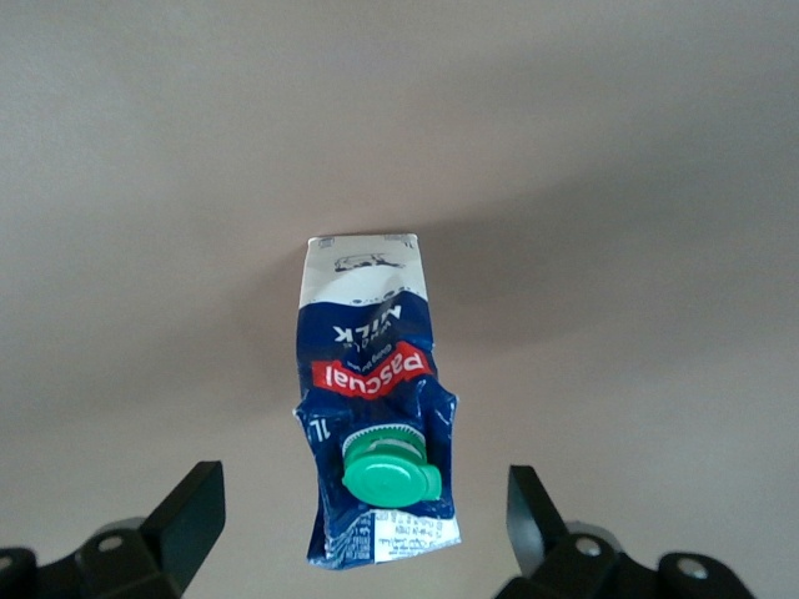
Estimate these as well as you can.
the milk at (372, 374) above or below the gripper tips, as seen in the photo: above
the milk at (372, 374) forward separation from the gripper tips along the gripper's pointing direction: 39 millimetres
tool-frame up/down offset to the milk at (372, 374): 25 millimetres up
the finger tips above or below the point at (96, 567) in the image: above
